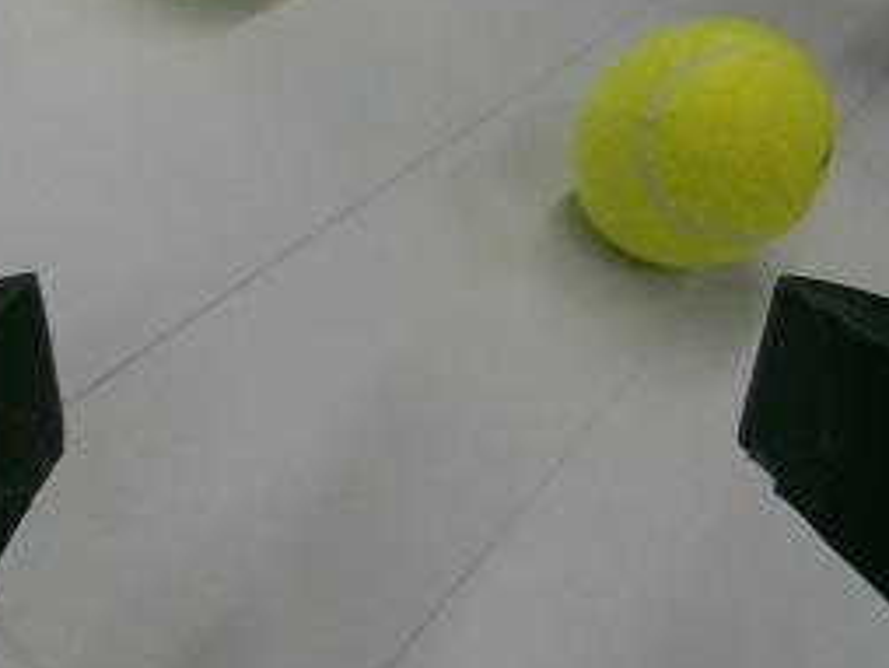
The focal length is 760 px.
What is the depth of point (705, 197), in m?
0.187
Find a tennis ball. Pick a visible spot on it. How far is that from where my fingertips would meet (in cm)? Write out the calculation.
Where the fingertips would meet: pixel (386, 341), depth ≈ 10.8 cm
Tennis ball: pixel (705, 120), depth ≈ 18.2 cm
Forward = object depth - fingertip depth = 18.2 - 10.8 = 7.4 cm
Right of the fingertips ≈ 8.0 cm
Down from the fingertips ≈ -5.6 cm
Distance = √(forward² + right² + down²) = √(7.4² + 8.0² + (-5.6)²) = 12.3 cm
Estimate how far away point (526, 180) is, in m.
0.243
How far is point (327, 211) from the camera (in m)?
0.220
